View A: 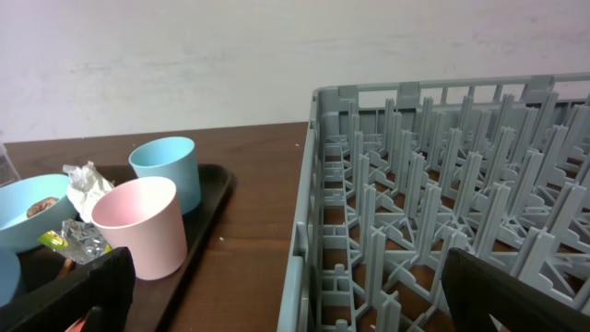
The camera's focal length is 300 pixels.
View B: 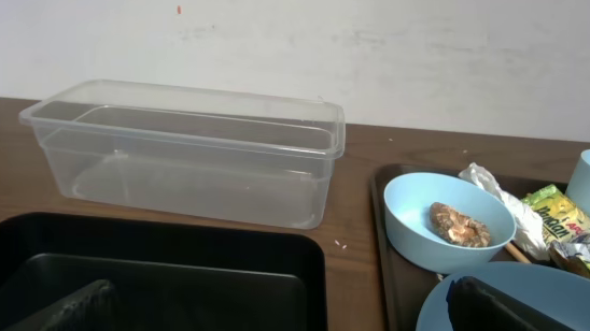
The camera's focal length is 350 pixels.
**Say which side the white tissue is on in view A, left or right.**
left

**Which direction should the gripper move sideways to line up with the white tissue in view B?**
right

